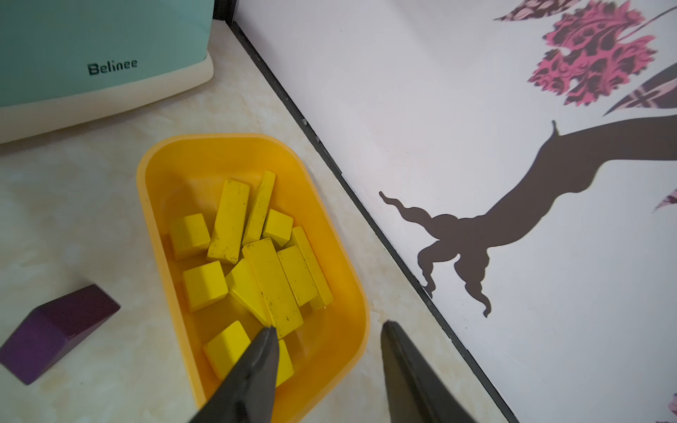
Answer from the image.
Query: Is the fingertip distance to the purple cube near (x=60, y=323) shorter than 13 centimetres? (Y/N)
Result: N
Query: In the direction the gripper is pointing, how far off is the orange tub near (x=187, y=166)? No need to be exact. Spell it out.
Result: Eighteen centimetres
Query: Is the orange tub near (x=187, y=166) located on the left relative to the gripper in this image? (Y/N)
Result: Y
